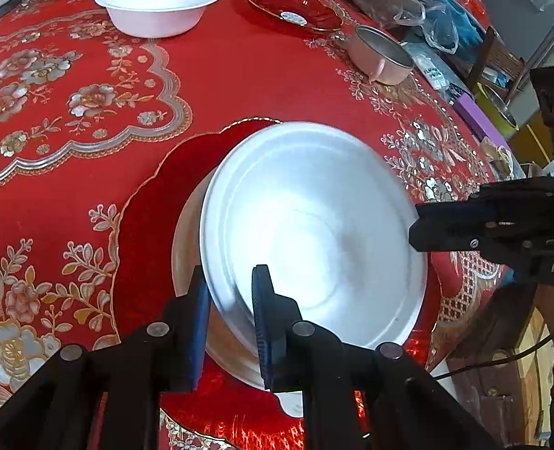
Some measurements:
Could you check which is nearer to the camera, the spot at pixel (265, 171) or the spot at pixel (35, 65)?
the spot at pixel (265, 171)

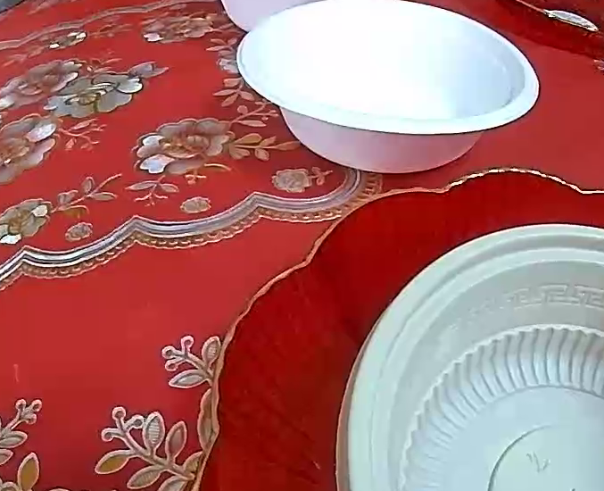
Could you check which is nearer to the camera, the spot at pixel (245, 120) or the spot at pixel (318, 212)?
the spot at pixel (318, 212)

